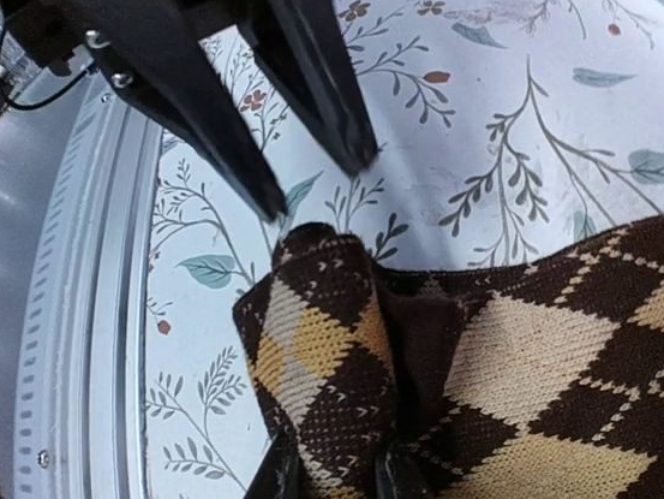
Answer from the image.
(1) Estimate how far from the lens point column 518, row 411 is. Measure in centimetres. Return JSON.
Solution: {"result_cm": 9}
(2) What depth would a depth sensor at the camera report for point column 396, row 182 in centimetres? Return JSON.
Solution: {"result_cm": 14}
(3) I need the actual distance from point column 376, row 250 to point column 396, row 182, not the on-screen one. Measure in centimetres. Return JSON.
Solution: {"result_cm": 3}
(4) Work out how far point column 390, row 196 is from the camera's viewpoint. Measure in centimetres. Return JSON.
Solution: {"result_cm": 14}
